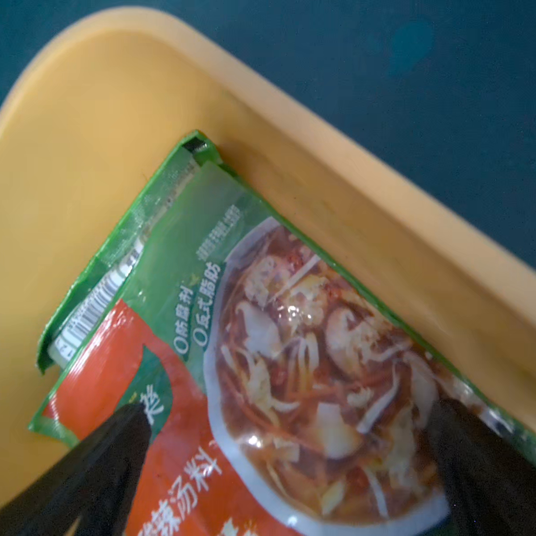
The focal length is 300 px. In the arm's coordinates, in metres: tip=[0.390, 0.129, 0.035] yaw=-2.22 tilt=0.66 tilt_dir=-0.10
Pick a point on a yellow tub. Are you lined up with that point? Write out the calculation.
Yellow tub: pixel (80, 114)
Spot straight below the gripper: (307, 396)
Gap right in the image ≈ -0.061 m
Gap up in the image ≈ 0.092 m
Image right, in the arm's axes = (cos(yaw), sin(yaw)) = (cos(-2.22), sin(-2.22)) = (-0.605, -0.797)
Image up, in the arm's axes = (-sin(yaw), cos(yaw)) = (0.797, -0.605)
Move = gap right × image right + gap up × image up = -0.061 × (-0.605, -0.797) + 0.092 × (0.797, -0.605) = (0.110, -0.007) m
Goal = tip + move = (0.390, 0.129) + (0.110, -0.007) = (0.500, 0.122) m
Distance to move = √(0.110² + (-0.007)²) = 0.110 m
Lined up (within 0.02 m)? 0.110 ≥ 0.02, so no
